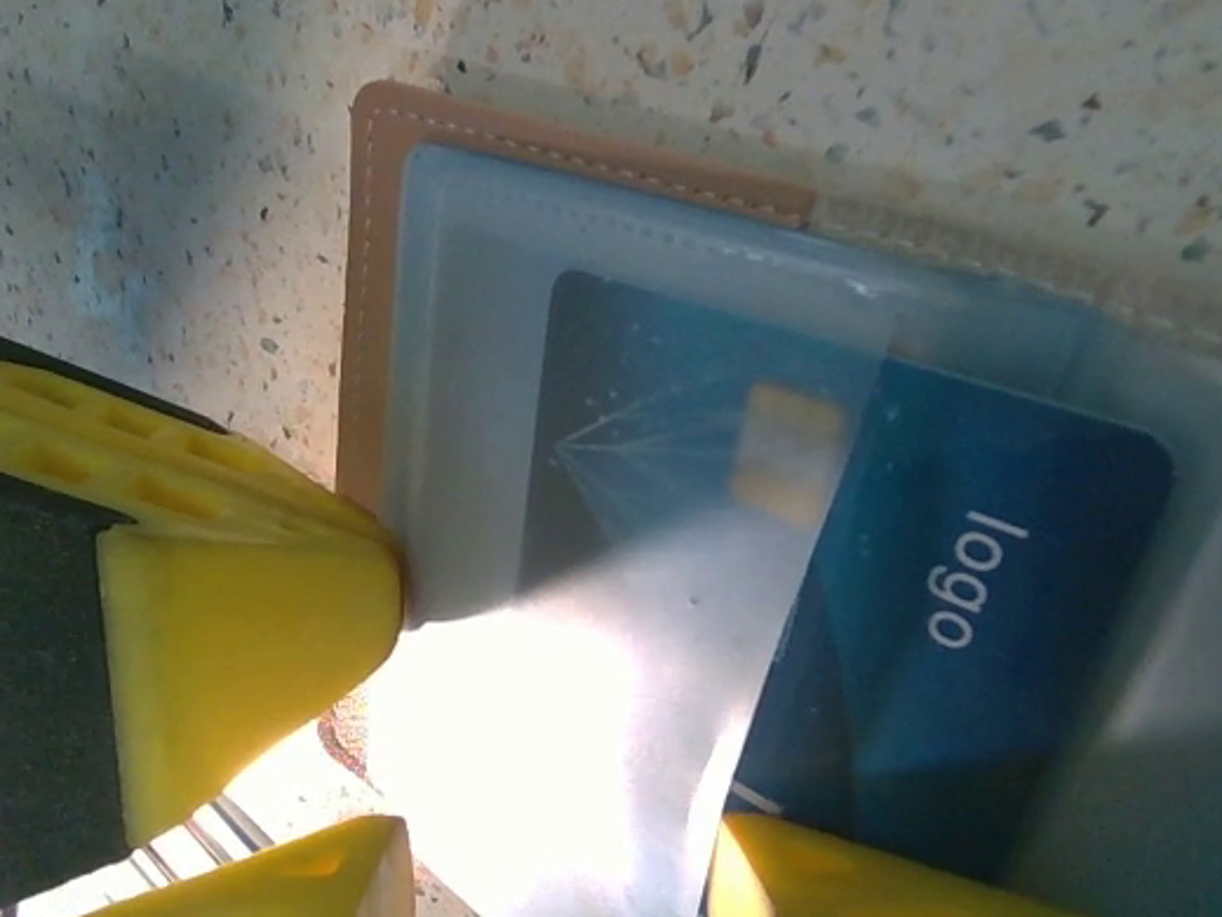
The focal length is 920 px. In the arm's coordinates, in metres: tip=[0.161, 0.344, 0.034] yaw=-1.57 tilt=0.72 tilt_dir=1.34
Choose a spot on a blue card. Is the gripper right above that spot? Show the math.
Blue card: pixel (969, 628)
Where the gripper would land: (636, 802)
Error right in the image ≈ 0.033 m
Error up in the image ≈ 0.031 m
Image right, in the arm's axes = (cos(yaw), sin(yaw)) = (cos(-1.57), sin(-1.57)) = (0.001, -1.000)
Image up, in the arm's axes = (-sin(yaw), cos(yaw)) = (1.000, 0.001)
Move = error right × image right + error up × image up = 0.033 × (0.001, -1.000) + 0.031 × (1.000, 0.001) = (0.031, -0.033) m
Goal = tip + move = (0.161, 0.344) + (0.031, -0.033) = (0.192, 0.311) m
Distance to move = √(0.031² + (-0.033)²) = 0.045 m
Lined up (within 0.02 m)? 0.045 ≥ 0.02, so no
